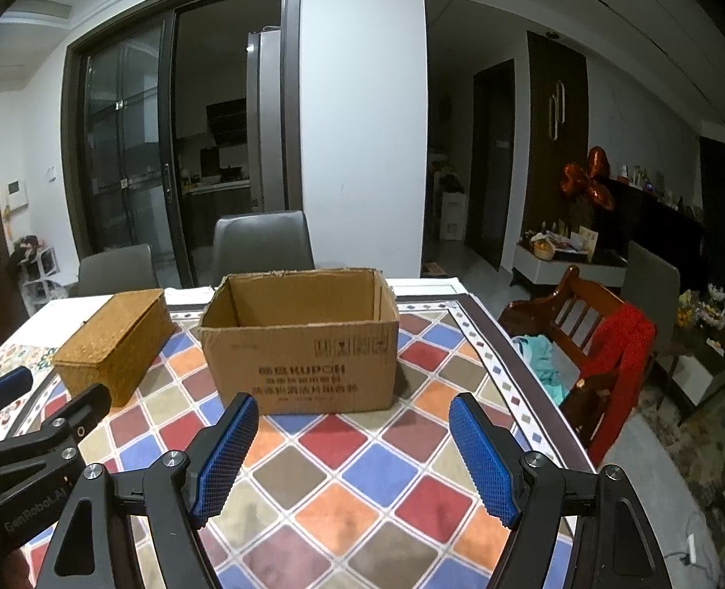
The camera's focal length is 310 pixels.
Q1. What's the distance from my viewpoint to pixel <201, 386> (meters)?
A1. 0.430 m.

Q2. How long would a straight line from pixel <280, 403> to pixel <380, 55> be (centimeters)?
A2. 147.3 cm.

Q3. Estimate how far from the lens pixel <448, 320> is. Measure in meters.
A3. 0.619 m.

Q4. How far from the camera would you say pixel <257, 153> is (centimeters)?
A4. 151.3 cm.

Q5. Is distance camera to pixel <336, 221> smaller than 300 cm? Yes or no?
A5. Yes.

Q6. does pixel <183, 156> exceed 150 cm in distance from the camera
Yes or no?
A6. Yes.

